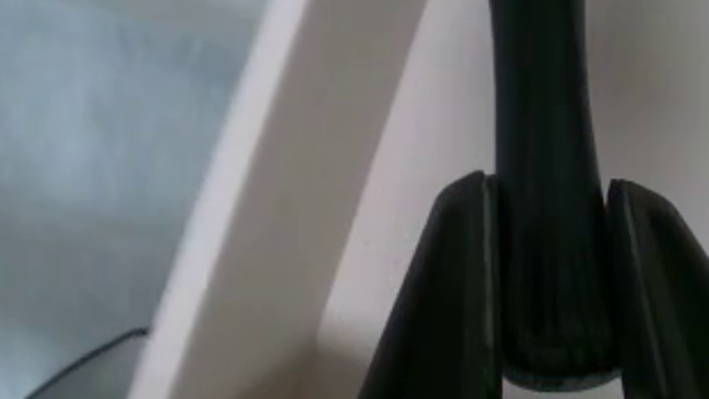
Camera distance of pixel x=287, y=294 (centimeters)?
41.3 centimeters

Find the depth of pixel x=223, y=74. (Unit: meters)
0.964 meters

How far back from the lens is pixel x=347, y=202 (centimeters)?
45.0 centimeters

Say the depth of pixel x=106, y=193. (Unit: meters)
0.995 meters

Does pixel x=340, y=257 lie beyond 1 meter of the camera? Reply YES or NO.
NO

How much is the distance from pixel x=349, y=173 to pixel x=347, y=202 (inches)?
0.8 inches

